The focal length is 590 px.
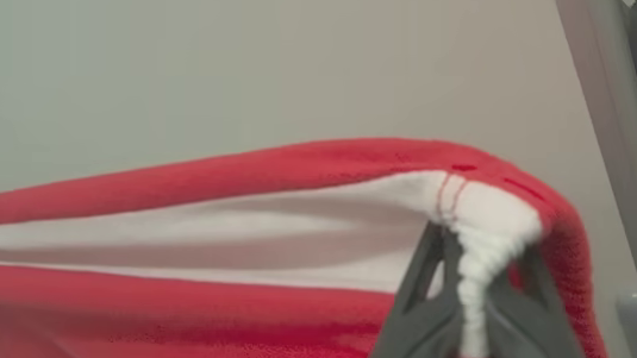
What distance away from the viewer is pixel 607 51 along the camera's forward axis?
34.7 centimetres

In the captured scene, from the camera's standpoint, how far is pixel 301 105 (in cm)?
51.3

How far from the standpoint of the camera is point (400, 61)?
0.431m

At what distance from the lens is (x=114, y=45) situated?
0.593 meters

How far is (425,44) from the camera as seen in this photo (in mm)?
410

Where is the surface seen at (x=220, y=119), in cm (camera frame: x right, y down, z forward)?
(-8.6, -5.5, 58.0)

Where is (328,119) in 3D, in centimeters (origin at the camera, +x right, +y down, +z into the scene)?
(0.9, -4.9, 50.6)

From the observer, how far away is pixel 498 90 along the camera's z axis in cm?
40.1

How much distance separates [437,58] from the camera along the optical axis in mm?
412

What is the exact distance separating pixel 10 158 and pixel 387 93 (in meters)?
0.582

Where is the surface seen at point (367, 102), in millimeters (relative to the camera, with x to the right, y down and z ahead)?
(38, -60, 472)

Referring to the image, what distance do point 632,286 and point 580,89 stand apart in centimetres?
18.5

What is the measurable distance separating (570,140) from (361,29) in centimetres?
17.3

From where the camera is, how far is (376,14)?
1.368 ft

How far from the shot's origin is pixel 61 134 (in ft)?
2.438

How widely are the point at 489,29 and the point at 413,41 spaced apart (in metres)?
0.060
